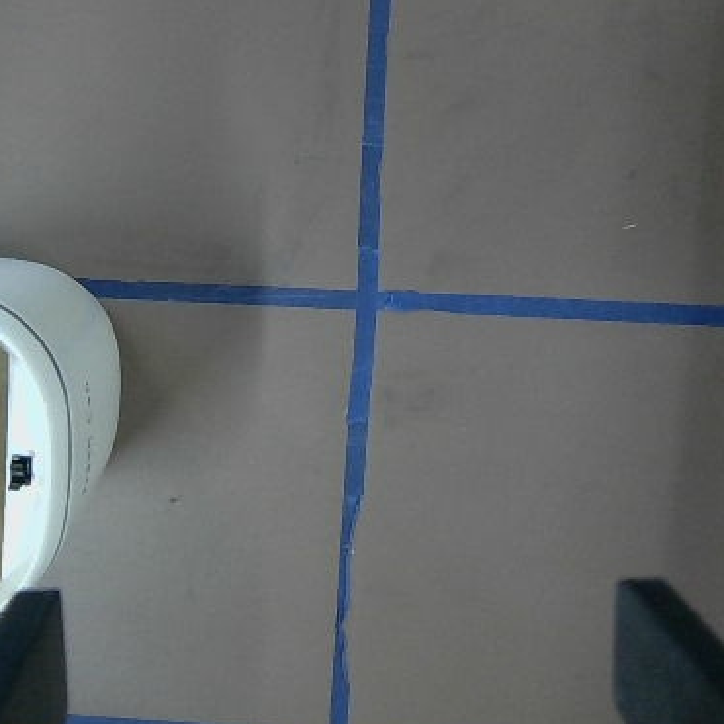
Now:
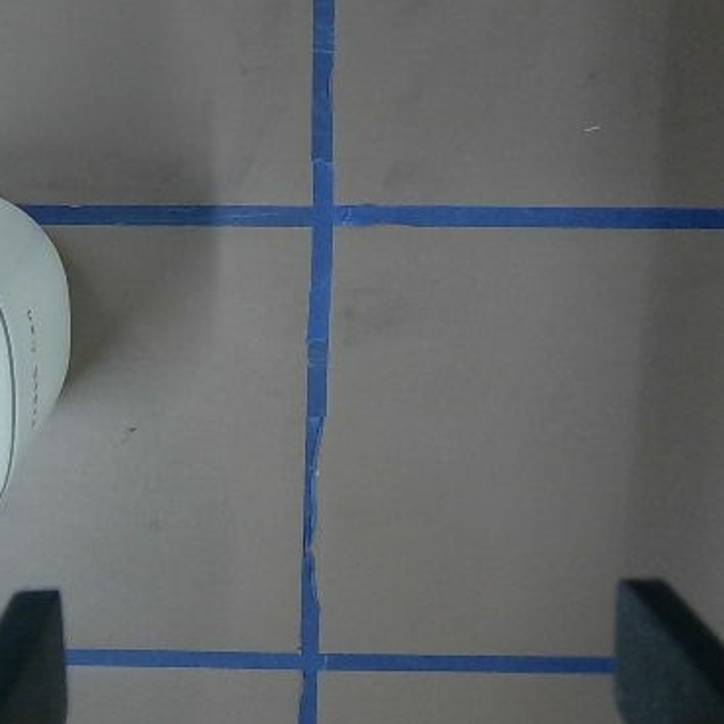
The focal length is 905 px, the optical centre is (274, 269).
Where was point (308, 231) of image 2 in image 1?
[351, 314]
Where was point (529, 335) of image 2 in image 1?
[565, 424]
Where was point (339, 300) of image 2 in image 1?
[380, 382]
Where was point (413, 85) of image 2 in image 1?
[458, 179]
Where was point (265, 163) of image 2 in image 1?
[313, 248]
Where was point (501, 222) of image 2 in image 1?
[540, 312]
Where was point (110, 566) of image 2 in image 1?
[145, 635]
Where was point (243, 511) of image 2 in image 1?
[278, 586]
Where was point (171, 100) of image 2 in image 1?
[226, 186]
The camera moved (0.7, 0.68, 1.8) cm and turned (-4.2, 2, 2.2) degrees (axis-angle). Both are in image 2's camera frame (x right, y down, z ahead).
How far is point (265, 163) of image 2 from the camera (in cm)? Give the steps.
Same point in image 1: (313, 248)
Lens distortion: small
Corrected for the turn = (313, 248) rotated by (4.2, -2, -2.2) degrees = (279, 181)
Parallax in y = 181 - 163 = 18 px
Pixels from centre = 181 - 269 = -88 px
Depth = (focal length * move down - pixels from centre * move ahead) / parallax = (905 * 0.68 - (-88) * 1.8) / 18 = (615.4 - (-158.4)) / 18 = 773.8 / 18 = 43.0 cm
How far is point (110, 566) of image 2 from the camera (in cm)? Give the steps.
Same point in image 1: (145, 635)
Lens distortion: small
Corrected for the turn = (145, 635) rotated by (4.2, -2, -2.2) degrees = (129, 567)
Parallax in x = 129 - 110 = 19 px
Pixels from centre = 129 - 274 = -145 px
Depth = (focal length * move right - pixels from centre * move ahead) / parallax = (905 * 0.7 - (-145) * 1.8) / 19 = (633.5 - (-261)) / 19 = 894.5 / 19 = 47.1 cm
